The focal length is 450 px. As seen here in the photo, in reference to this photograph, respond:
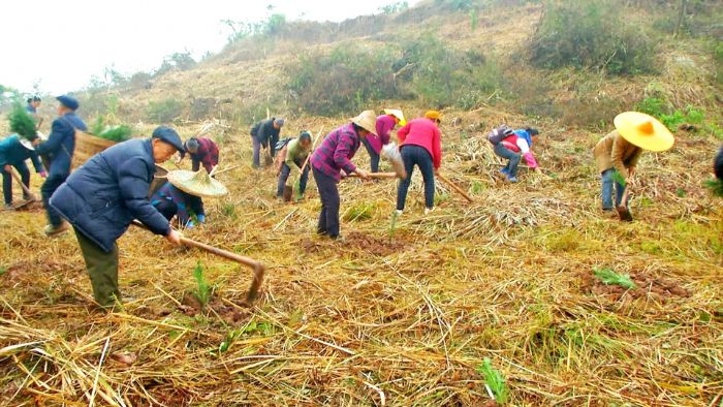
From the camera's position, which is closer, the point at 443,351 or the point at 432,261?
the point at 443,351

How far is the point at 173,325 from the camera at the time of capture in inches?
112

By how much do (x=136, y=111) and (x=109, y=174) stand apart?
552 inches

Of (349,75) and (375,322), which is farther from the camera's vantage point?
(349,75)

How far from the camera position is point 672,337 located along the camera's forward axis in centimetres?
284

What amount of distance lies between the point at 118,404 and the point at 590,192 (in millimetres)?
5889

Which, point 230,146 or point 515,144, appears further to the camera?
point 230,146

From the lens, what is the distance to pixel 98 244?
282 centimetres

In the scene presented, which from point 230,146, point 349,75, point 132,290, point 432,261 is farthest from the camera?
point 349,75

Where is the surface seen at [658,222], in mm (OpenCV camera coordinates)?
(3309, 213, 4980)

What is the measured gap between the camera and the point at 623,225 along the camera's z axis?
486 cm

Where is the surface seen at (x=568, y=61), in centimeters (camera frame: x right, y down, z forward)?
(527, -361, 1137)

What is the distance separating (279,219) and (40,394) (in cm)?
358

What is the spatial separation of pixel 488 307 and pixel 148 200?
2426 millimetres

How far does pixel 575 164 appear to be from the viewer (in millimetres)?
7129

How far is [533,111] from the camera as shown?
999 centimetres

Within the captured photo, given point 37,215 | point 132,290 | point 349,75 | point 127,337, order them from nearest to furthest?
point 127,337 → point 132,290 → point 37,215 → point 349,75

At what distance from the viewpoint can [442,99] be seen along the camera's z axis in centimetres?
1118

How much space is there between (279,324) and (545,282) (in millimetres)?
2091

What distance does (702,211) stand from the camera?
5172mm

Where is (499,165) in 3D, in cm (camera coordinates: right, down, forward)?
(221, -60, 715)

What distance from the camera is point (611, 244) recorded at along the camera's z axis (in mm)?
4375

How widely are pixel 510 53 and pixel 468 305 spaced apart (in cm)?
1142
